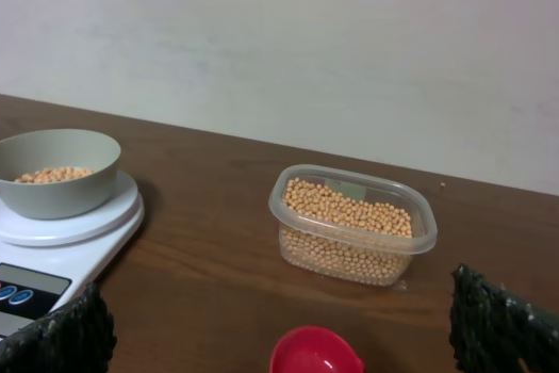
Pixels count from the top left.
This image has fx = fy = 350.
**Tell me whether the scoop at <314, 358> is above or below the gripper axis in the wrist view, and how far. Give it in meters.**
down by 0.15

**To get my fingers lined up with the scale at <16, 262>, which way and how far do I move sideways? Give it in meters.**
left by 0.22

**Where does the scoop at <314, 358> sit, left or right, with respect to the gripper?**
right

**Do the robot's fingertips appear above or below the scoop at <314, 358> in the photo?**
above

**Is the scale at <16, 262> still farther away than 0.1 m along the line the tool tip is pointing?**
yes

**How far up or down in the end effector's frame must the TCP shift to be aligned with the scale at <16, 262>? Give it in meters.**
down by 0.10

